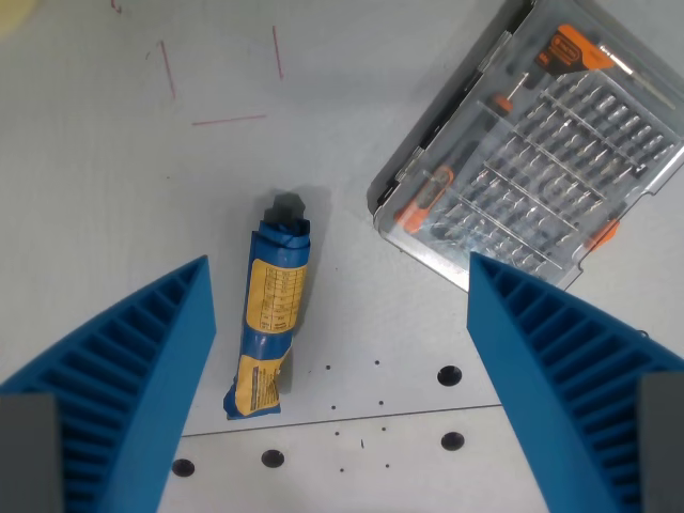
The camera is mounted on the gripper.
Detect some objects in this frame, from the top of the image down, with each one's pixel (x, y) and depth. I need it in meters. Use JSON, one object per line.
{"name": "screwdriver bit set case", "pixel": [568, 120], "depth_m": 0.384}
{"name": "blue wrapped tube", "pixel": [279, 253], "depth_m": 0.396}

